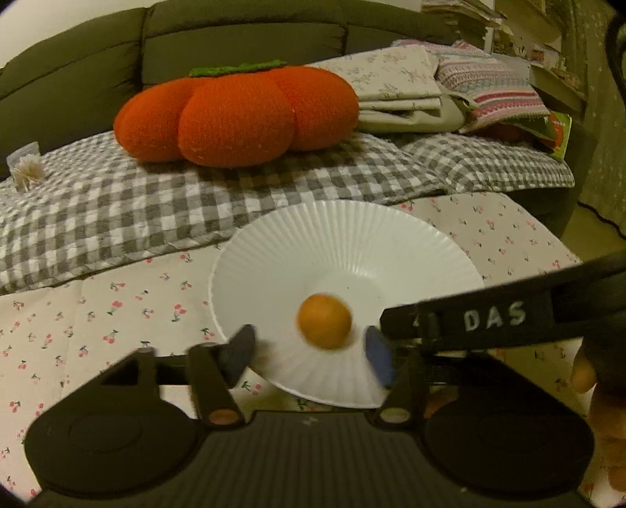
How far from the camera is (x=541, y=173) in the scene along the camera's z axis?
0.477 m

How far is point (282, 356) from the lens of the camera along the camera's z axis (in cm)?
17.1

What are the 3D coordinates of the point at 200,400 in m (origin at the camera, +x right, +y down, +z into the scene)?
(-0.028, 0.036, 0.066)

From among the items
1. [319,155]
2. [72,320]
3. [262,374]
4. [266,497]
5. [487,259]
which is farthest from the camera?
[319,155]

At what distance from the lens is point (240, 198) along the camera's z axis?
11.94 inches

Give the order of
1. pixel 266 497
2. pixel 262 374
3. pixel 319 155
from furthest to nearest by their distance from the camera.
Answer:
1. pixel 319 155
2. pixel 262 374
3. pixel 266 497

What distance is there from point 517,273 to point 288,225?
0.260m

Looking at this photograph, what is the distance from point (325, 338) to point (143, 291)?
7.06 inches

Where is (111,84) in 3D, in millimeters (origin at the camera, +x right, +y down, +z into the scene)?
(-517, -468, 524)

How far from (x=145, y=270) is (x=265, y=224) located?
0.132 m

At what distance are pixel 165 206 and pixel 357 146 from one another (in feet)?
0.924

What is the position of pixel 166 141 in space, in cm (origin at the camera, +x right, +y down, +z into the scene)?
(-15.1, -13.0, 26.6)

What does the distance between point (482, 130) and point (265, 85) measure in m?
0.513

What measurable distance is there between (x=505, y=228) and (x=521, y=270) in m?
0.082

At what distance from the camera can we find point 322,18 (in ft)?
2.037

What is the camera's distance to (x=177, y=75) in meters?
0.594

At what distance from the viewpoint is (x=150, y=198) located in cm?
27.8

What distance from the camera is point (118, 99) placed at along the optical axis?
0.550m

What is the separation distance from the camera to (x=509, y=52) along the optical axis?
38.74 inches

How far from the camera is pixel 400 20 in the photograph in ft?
2.305

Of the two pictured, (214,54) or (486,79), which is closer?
(486,79)

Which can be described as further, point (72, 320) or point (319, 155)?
point (319, 155)

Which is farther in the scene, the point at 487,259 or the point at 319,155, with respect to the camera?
the point at 319,155
